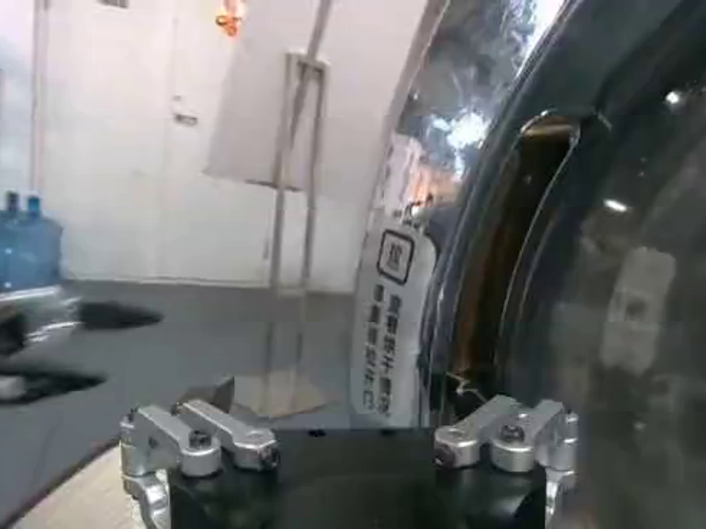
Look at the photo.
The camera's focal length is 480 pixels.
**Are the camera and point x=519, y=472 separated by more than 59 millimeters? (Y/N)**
Y

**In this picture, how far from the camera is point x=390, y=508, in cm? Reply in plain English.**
Seen from the camera, point x=390, y=508 lies at a depth of 11.4 centimeters.

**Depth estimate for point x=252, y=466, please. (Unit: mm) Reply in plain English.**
The camera is separated from point x=252, y=466 by 123 millimeters.

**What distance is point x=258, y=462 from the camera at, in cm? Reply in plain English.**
Point x=258, y=462 lies at roughly 12.2 centimeters from the camera.

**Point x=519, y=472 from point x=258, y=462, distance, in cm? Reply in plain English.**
Between point x=519, y=472 and point x=258, y=462, the distance is 6.9 centimeters.

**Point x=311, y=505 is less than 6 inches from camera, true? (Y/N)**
Y

